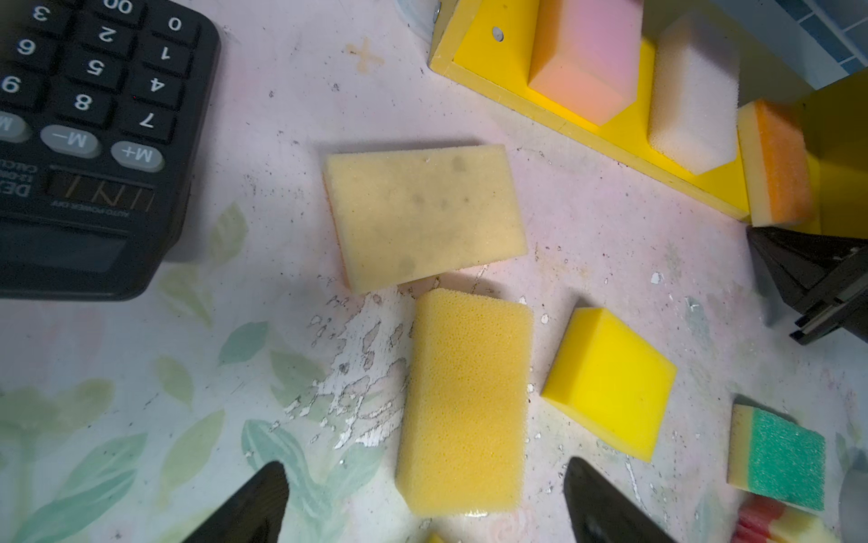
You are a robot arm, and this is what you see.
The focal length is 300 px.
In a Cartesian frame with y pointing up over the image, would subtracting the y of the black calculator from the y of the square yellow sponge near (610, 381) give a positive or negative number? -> negative
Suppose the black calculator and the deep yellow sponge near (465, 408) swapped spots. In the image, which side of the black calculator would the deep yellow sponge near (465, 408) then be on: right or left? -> left
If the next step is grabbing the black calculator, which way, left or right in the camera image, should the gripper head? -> left
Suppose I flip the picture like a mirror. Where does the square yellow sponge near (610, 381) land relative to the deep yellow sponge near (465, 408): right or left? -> left
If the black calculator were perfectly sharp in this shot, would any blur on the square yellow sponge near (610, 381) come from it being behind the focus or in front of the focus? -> behind the focus
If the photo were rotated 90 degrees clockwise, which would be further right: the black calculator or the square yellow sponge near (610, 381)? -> the black calculator
